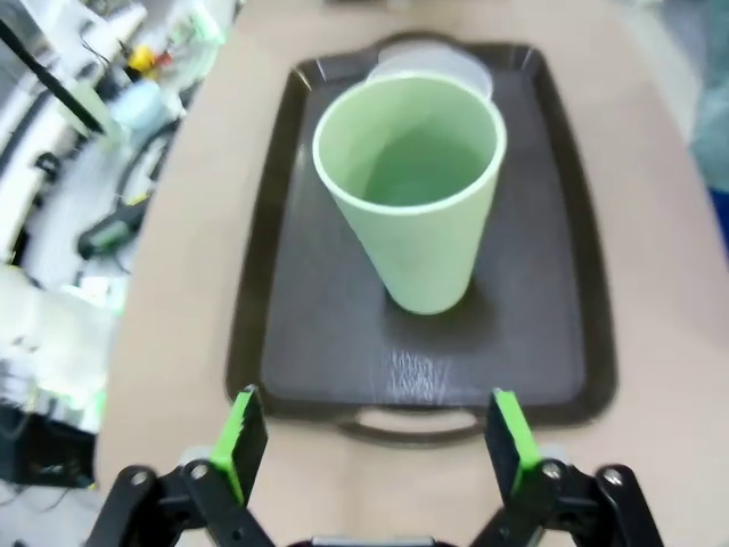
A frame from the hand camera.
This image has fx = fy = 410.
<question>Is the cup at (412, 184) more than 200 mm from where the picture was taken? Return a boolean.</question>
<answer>True</answer>
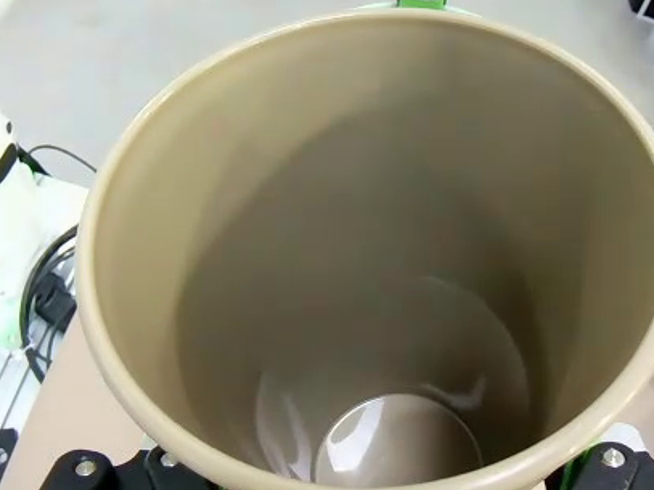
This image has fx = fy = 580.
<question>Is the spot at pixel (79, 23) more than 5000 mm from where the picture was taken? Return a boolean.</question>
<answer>False</answer>
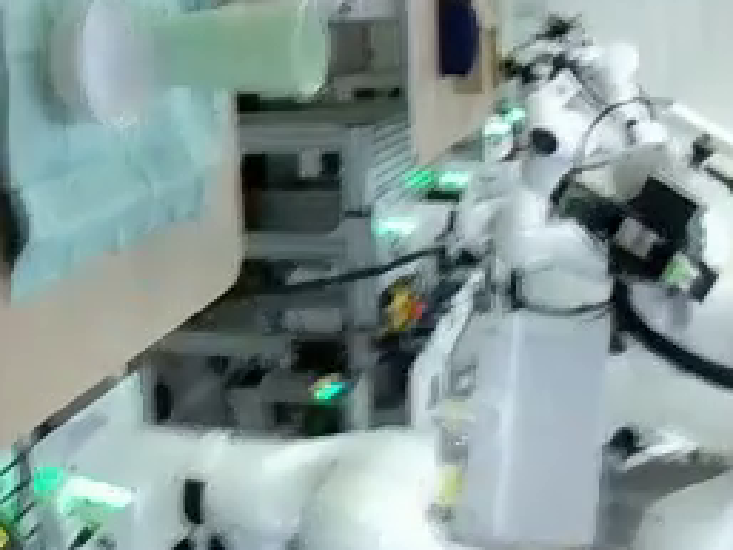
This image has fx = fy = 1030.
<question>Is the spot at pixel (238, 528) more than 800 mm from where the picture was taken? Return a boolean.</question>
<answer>True</answer>
